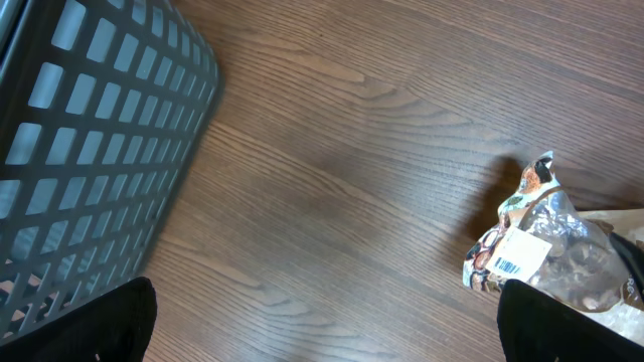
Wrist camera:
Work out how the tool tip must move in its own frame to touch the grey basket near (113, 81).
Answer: 15.4 centimeters left, 3.4 centimeters up and 17.4 centimeters forward.
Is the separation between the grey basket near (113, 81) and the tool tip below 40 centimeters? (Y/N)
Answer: Y.
